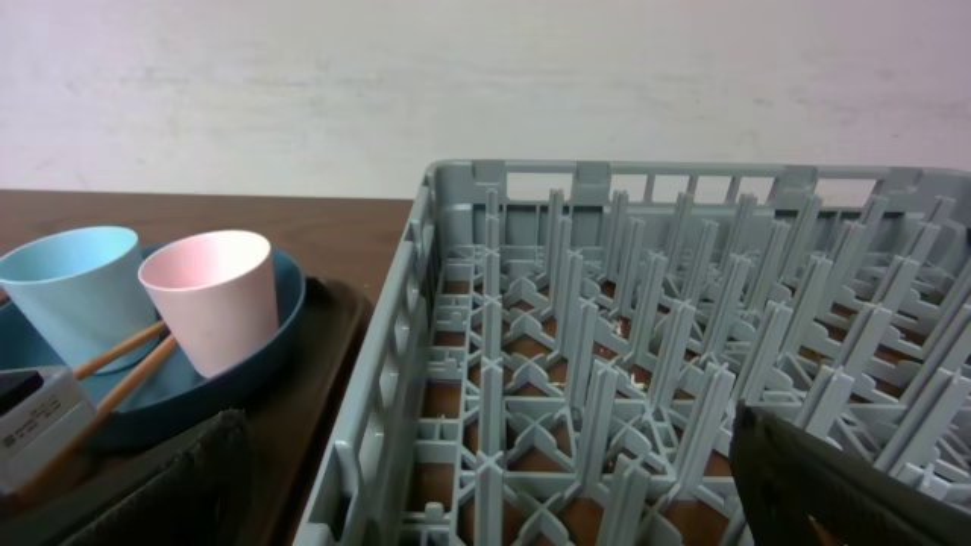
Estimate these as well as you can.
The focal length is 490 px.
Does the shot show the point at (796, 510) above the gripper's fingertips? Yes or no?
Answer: No.
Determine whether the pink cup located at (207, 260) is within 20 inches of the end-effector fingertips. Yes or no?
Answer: Yes.
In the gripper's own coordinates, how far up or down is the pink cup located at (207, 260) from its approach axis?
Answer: 2.4 inches down.
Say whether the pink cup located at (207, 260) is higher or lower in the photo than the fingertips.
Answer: Higher.
